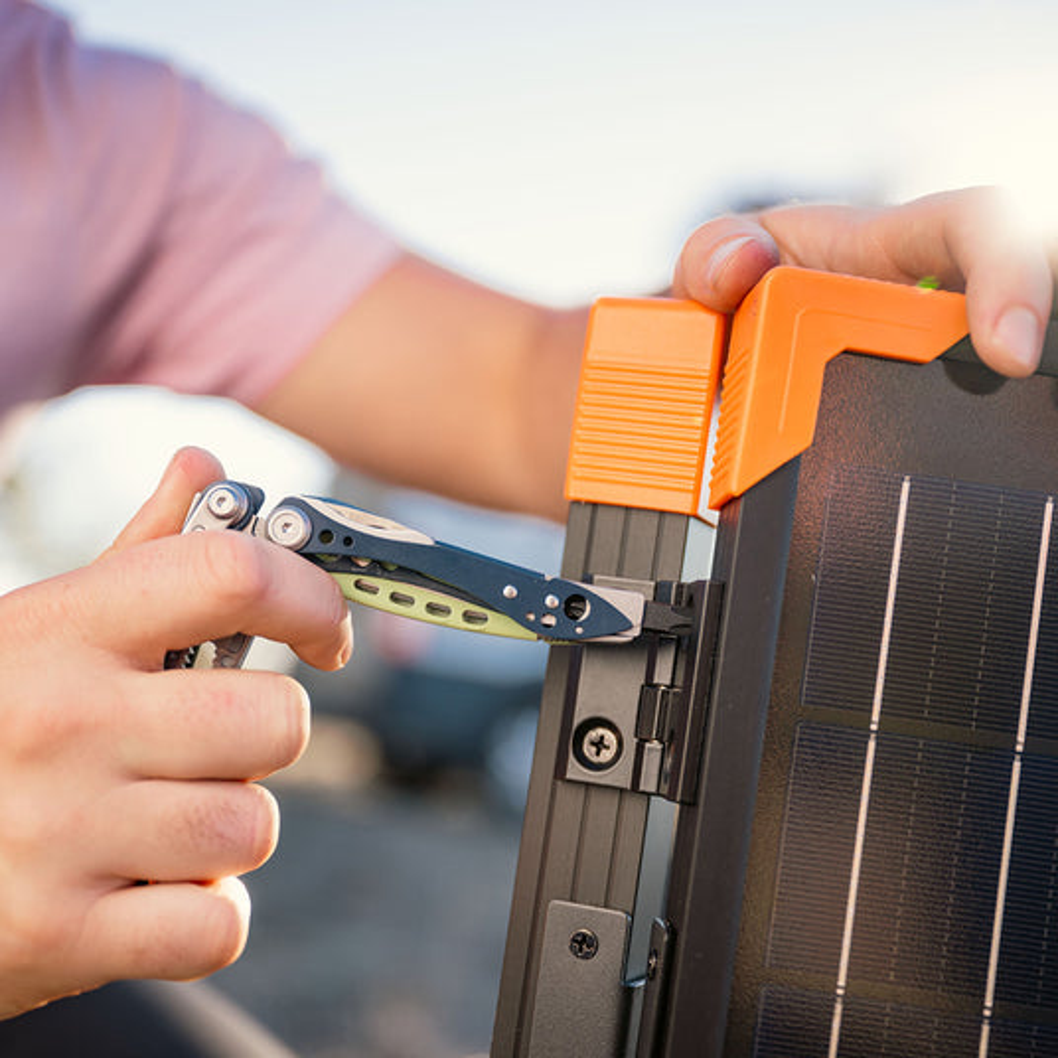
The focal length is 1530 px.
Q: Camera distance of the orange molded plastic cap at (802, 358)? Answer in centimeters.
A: Around 36.9 centimeters.
